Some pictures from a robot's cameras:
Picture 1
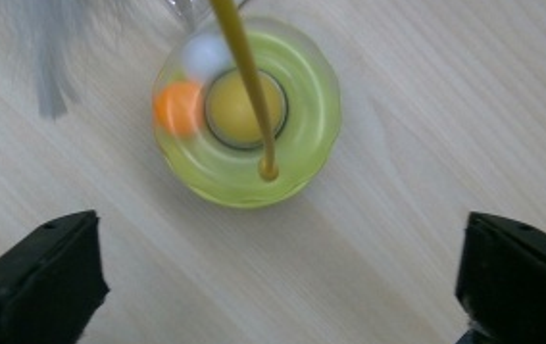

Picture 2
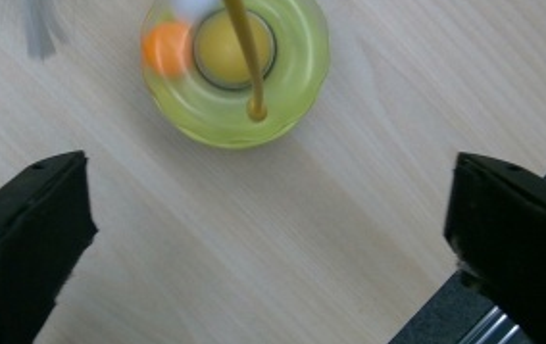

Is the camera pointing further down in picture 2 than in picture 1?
yes
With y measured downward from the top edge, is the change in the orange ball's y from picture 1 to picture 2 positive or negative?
negative
